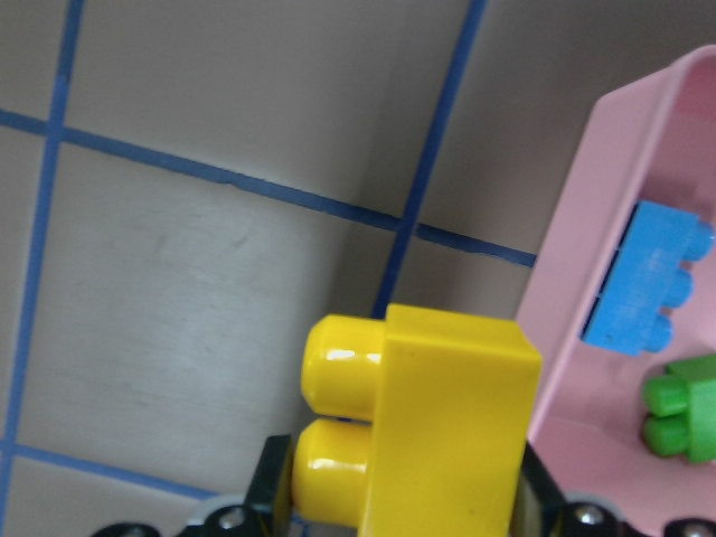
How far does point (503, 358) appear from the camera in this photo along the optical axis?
124mm

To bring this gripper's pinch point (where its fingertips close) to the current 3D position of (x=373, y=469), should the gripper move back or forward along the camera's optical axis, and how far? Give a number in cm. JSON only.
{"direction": "back", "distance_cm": 3.0}

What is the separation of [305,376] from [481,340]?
4.7cm

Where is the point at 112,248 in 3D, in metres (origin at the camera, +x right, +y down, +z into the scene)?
(-0.172, -0.015, 0.358)

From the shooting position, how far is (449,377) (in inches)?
4.93

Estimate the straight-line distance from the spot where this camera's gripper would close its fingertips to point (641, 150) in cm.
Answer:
19.5

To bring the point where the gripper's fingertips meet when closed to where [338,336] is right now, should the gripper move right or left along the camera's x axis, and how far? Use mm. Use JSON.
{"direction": "left", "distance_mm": 18}

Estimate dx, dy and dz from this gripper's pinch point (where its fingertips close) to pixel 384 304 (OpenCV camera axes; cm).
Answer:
(0.4, -3.3, 20.4)

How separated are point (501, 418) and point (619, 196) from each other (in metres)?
0.183

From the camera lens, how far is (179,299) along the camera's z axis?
14.41 inches

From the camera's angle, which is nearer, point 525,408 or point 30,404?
point 525,408

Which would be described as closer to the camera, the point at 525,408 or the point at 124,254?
the point at 525,408

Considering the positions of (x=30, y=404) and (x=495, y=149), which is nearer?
(x=495, y=149)

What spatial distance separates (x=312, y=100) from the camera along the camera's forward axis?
335mm

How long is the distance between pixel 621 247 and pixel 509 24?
0.154m

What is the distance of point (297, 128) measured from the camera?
1.111 feet

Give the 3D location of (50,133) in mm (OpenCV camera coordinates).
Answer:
(-204, -90, 341)

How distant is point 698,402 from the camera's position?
0.338m

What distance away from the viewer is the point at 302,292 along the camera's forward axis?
0.363 meters

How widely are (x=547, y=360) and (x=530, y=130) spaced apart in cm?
14.9

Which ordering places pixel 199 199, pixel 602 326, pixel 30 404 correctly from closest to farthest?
pixel 602 326 → pixel 199 199 → pixel 30 404

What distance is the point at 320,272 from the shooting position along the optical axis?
360 mm

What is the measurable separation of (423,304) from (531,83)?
0.161 metres

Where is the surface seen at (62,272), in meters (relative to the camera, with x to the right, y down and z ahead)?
(-0.209, 0.001, 0.363)

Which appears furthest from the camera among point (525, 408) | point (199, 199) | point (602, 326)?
point (199, 199)

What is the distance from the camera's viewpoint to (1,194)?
351 mm

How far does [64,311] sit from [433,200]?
10.69 inches
